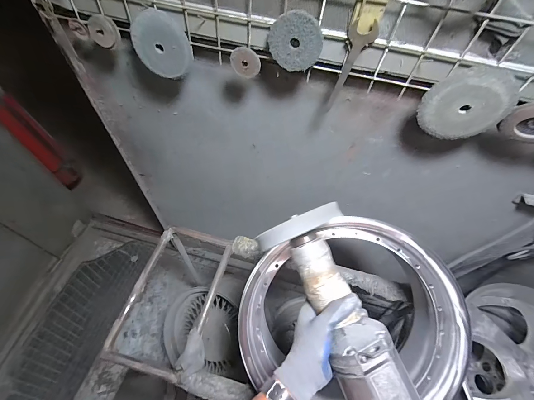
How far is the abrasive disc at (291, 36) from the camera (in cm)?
42.9
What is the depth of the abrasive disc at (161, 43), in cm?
48.4
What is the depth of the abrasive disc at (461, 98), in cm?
44.8
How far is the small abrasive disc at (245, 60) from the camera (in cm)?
47.3
